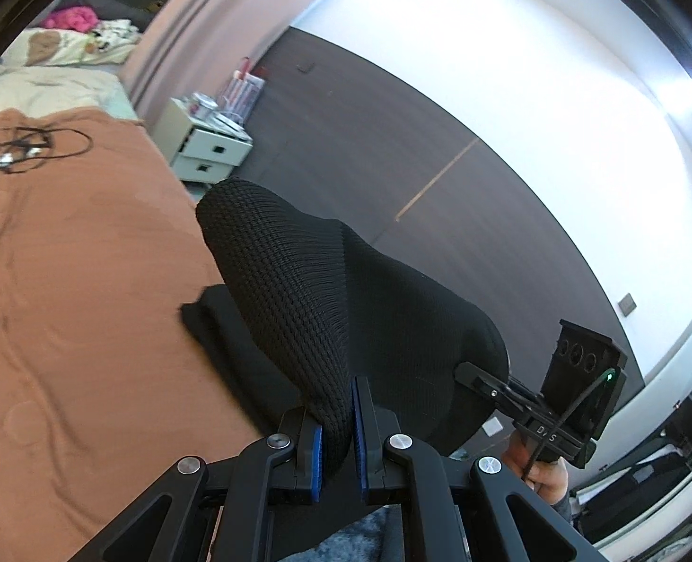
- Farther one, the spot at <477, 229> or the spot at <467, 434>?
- The spot at <477, 229>
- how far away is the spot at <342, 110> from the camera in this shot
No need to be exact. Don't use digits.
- One hundred fifteen centimetres
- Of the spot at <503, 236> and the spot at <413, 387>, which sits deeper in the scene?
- The spot at <503, 236>
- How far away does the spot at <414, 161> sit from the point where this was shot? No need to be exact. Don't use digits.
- One hundred eight centimetres
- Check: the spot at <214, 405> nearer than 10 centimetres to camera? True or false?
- False
